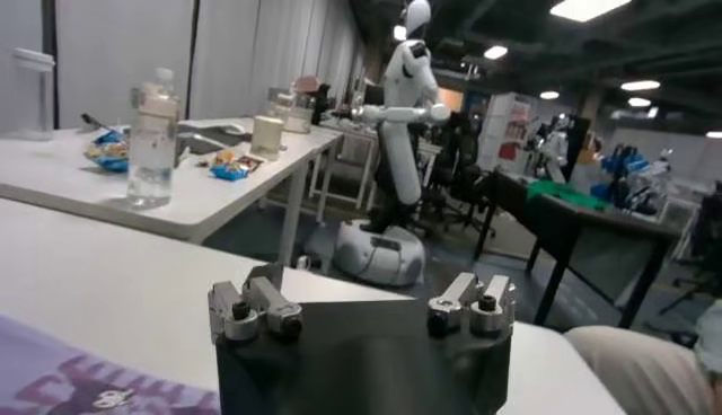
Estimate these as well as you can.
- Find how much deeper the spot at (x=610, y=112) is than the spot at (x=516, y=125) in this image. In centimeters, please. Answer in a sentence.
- Subtracting the depth of the spot at (x=516, y=125) from that of the spot at (x=610, y=112) gives 171 cm.
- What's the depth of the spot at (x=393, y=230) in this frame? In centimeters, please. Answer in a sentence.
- The spot at (x=393, y=230) is at a depth of 247 cm.
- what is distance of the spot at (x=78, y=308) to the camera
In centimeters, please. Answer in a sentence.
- From the lens, the spot at (x=78, y=308) is about 37 cm away.
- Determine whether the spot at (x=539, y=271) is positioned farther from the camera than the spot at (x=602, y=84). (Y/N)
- N
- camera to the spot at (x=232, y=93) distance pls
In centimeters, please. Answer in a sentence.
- The estimated depth of the spot at (x=232, y=93) from the camera is 365 cm.
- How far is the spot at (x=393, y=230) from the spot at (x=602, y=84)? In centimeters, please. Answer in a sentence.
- distance from the spot at (x=393, y=230) to the spot at (x=602, y=84) is roughly 603 cm
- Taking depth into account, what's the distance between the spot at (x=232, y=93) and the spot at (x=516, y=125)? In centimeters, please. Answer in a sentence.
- The spot at (x=516, y=125) lies at a distance from the spot at (x=232, y=93) of about 344 cm.
